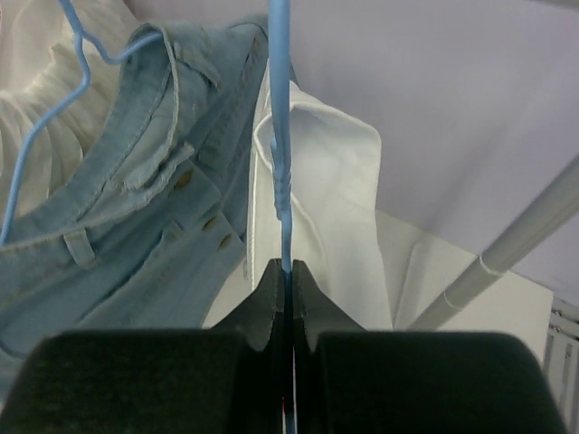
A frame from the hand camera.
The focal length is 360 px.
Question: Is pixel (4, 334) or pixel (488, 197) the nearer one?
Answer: Pixel (4, 334).

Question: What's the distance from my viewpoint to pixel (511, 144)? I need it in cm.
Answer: 42.7cm.

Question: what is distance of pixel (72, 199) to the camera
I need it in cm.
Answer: 23.7cm.

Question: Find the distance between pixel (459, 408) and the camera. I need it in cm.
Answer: 2.9cm.

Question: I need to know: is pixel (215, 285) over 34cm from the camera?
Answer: Yes.

